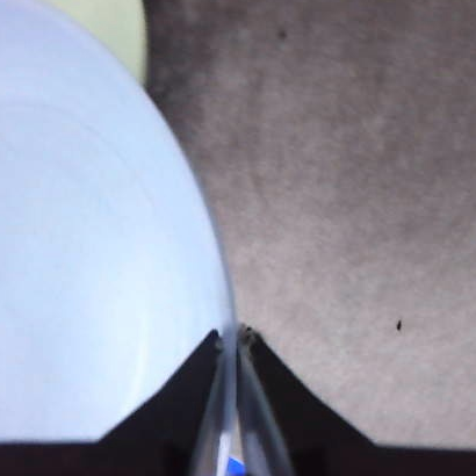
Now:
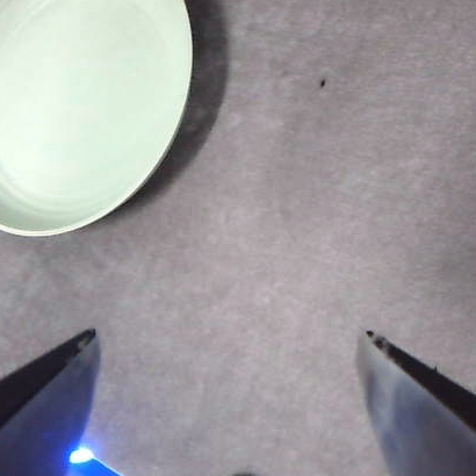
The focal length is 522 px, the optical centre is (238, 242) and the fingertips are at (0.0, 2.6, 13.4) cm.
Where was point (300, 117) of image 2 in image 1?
[263, 75]
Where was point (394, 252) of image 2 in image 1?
[359, 215]
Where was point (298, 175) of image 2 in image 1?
[266, 138]
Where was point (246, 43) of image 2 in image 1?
out of view
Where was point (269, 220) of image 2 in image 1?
[242, 183]
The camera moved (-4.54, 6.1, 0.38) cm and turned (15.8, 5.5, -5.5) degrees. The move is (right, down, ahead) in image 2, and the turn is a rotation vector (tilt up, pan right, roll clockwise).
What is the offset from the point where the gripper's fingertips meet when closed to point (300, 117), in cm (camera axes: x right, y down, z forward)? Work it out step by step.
In image 1: (263, 75)
Lens distortion: small
With the camera's turn undone = (263, 75) rotated by (-15.8, -5.5, 5.5) degrees = (221, 225)
Disparity in y = 225 - 117 = 108 px
Pixels from centre = 225 - 242 = -17 px
Depth = (focal length * move down - pixels from centre * move ahead) / disparity = (522 * 6.1 - (-17) * 0.38) / 108 = (3184.2 - (-6.46)) / 108 = 3190.66 / 108 = 29.5 cm
Right of the camera = (x - centre x) * depth / focal length = (300 - 238) * 29.5 / 522 = 3.5 cm
Down from the camera = (y - centre y) * depth / focal length = (117 - 242) * 29.5 / 522 = -7.1 cm
From the fingertips = (right, down, depth) - fingertips = (3.5, -7.1, 29.5) - (0.0, 2.6, 13.4) = (3.5, -9.7, 16.1) cm
Would closing now pinch that exact spot? no
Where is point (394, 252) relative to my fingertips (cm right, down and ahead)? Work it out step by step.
In image 1: (359, 215)
Lens distortion: small
With the camera's turn undone = (359, 215) rotated by (-15.8, -5.5, 5.5) degrees = (305, 370)
Disparity in y = 370 - 252 = 118 px
Pixels from centre = 370 - 242 = 128 px
Depth = (focal length * move down - pixels from centre * move ahead) / disparity = (522 * 6.1 - 128 * 0.38) / 118 = (3184.2 - 48.64) / 118 = 3135.56 / 118 = 26.6 cm
Right of the camera = (x - centre x) * depth / focal length = (394 - 238) * 26.6 / 522 = 7.9 cm
Down from the camera = (y - centre y) * depth / focal length = (252 - 242) * 26.6 / 522 = 0.5 cm
From the fingertips = (right, down, depth) - fingertips = (7.9, 0.5, 26.6) - (0.0, 2.6, 13.4) = (7.9, -2.1, 13.2) cm
Would closing now pinch that exact spot? no
